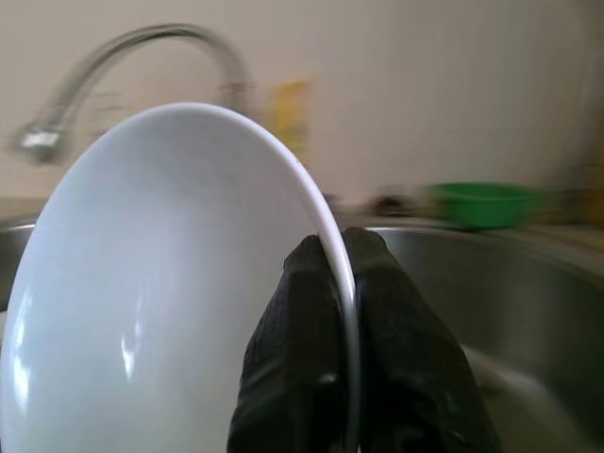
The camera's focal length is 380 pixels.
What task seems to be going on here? Handling dishes at a sink
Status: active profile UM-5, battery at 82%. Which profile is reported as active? UM-5
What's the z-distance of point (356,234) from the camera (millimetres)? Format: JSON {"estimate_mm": 83}
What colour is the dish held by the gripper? The dish held by the gripper is white.
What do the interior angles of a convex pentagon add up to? The interior angles of a convex pentagon add up to 540 degrees.
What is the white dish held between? The dark gripper fingers
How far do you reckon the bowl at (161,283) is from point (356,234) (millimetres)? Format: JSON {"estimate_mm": 94}
